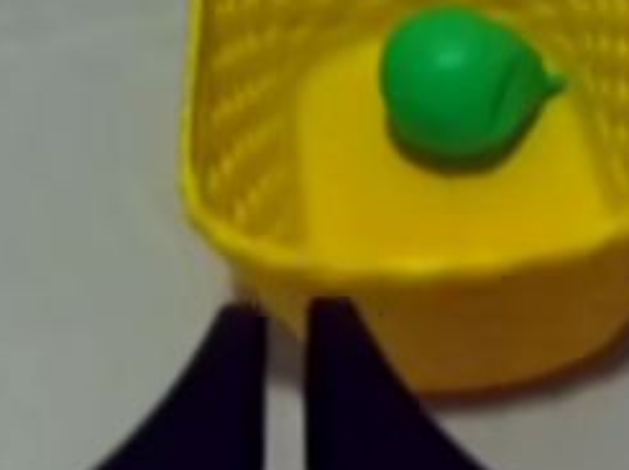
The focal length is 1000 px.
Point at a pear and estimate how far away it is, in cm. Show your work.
Location: (461, 83)
Opposite edges: (390, 38), (519, 138)
Size in pixels = √((519 − 390)² + (138 − 38)²) = 163 px
Actual size ≈ 7.1 cm
Depth = focal length × actual size ÷ size in pixels = 1000 × 7.1 ÷ 163 = 43.6 cm
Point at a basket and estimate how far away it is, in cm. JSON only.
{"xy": [282, 6], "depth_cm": 44.0}
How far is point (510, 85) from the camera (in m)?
0.413
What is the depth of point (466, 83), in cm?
40.3
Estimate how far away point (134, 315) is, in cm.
39.3
